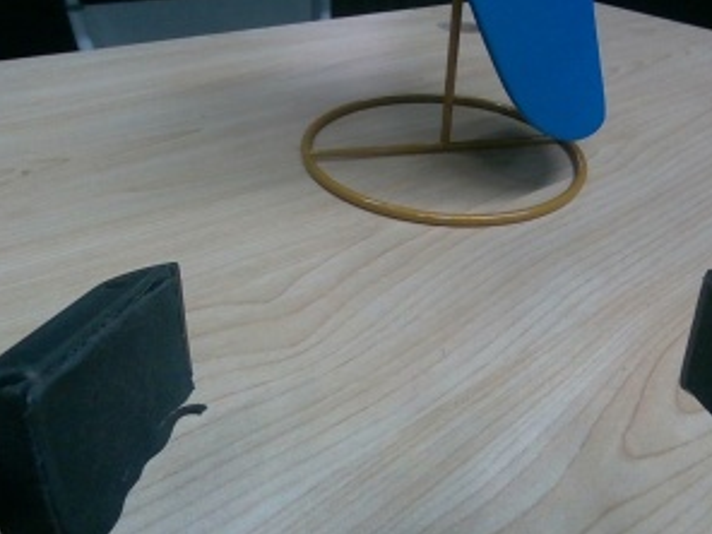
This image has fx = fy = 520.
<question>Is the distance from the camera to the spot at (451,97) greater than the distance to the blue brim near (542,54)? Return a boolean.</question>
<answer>True</answer>
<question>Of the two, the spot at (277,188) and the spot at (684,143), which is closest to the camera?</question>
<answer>The spot at (277,188).</answer>
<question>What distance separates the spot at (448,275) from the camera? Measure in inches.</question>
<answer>8.2 in.</answer>
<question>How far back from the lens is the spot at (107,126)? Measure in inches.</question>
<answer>12.7 in.</answer>
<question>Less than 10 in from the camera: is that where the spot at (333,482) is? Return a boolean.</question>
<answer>True</answer>
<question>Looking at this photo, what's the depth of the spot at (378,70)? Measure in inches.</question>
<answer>16.3 in.</answer>
